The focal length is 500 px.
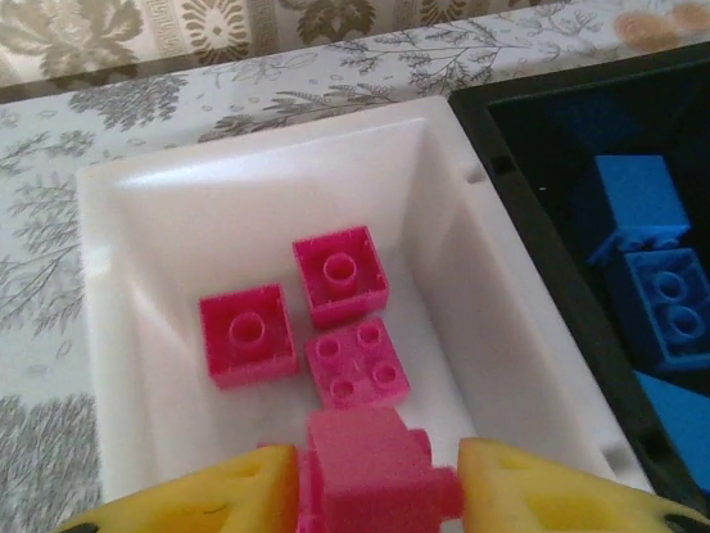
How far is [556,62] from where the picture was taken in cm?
29.7

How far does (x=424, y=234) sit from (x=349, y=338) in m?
0.05

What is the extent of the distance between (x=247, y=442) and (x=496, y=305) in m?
0.11

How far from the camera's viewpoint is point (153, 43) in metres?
0.28

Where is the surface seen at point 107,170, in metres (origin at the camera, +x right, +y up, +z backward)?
(-0.074, 0.029, -0.152)

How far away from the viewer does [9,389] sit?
197 mm

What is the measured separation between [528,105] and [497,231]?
0.06m

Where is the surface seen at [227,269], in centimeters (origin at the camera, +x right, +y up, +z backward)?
(-5.0, -0.1, -20.0)

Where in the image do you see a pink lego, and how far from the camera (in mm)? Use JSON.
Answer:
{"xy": [371, 482], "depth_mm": 75}

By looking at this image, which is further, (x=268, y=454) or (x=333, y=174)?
(x=333, y=174)

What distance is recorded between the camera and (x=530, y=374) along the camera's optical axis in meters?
0.14

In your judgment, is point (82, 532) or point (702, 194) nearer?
point (82, 532)

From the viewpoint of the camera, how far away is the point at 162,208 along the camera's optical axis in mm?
161

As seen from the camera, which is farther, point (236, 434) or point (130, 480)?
point (236, 434)

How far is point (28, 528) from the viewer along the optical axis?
0.572 ft

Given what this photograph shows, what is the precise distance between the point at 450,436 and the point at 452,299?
5.3cm

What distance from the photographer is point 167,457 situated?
0.443 ft

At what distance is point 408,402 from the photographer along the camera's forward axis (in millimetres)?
196
